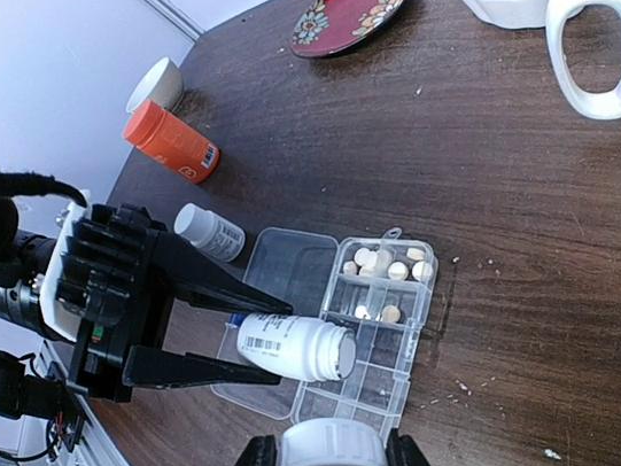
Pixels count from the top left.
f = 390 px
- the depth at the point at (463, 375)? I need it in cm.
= 19.0
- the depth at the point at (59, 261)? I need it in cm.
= 10.5
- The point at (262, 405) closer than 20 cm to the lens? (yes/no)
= No.
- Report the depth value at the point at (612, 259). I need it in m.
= 0.162
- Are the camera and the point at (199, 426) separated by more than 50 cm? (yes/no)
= No.
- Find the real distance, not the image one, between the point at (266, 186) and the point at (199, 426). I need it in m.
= 0.224
